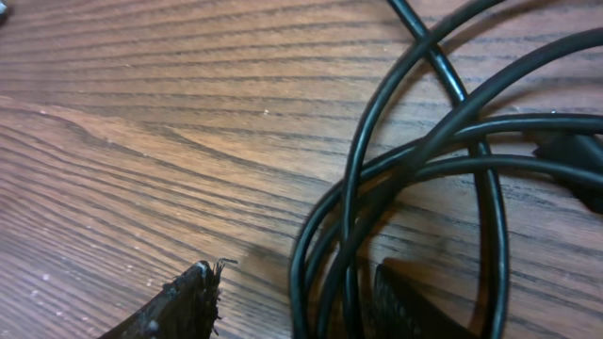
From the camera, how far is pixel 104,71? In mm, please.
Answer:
157 mm
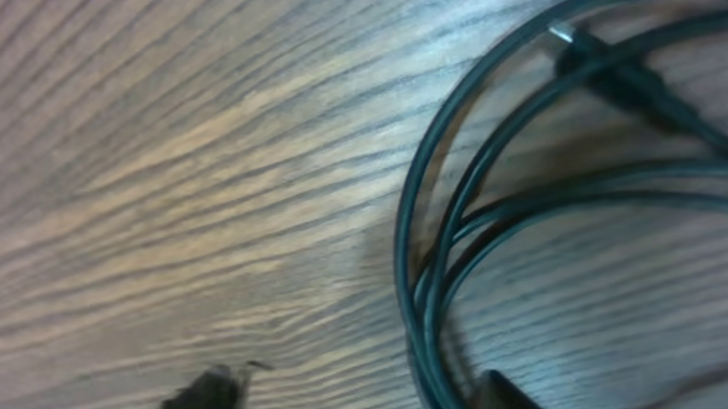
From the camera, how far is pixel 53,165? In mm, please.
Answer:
185 mm
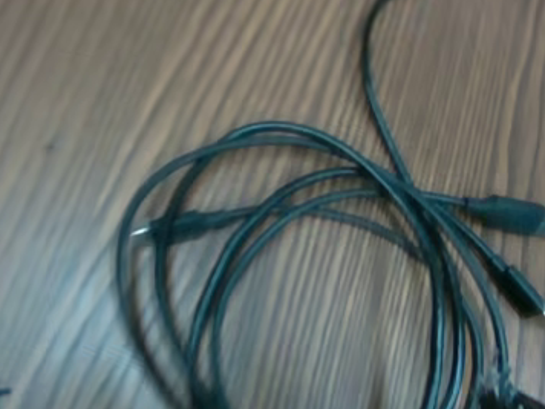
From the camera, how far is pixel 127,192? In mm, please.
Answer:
214 mm
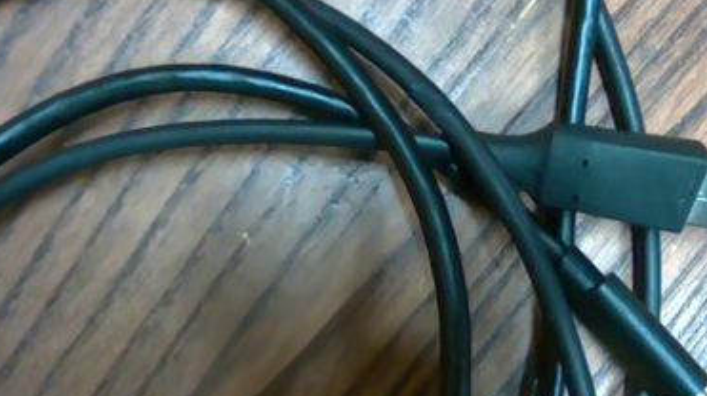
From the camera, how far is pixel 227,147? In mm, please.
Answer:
113 mm
